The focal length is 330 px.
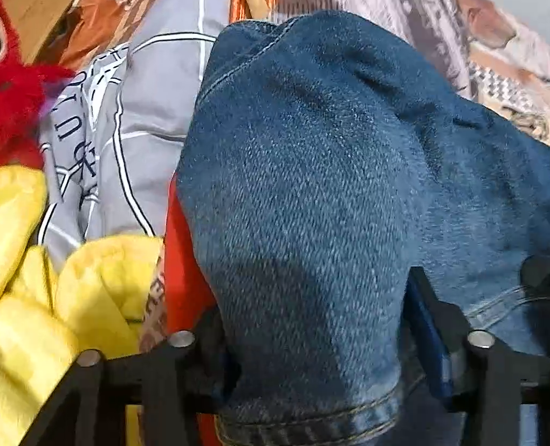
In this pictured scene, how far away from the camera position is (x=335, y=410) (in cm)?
8.2

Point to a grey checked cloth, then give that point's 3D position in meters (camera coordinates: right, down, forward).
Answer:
(132, 104), at (-0.107, -0.082, 0.215)

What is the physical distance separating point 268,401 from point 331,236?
5.2 cm

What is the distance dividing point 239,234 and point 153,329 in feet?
0.399

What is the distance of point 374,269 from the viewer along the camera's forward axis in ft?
0.291

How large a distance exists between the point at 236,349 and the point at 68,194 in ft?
0.667

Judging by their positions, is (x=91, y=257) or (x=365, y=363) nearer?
(x=365, y=363)

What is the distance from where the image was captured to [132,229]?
0.206 metres

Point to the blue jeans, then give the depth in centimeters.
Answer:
(331, 179), 9.3 centimeters

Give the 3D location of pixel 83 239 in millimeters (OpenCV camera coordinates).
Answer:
(-137, 14, 208)

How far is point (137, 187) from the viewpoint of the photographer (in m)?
0.209

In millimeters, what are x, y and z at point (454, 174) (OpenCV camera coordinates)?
(82, -21, 135)

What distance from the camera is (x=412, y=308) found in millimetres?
94

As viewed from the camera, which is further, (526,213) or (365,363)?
(526,213)

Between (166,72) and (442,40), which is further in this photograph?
(442,40)

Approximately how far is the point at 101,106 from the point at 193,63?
0.322ft

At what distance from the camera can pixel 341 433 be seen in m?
0.080

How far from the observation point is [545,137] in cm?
32.6

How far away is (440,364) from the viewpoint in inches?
2.72
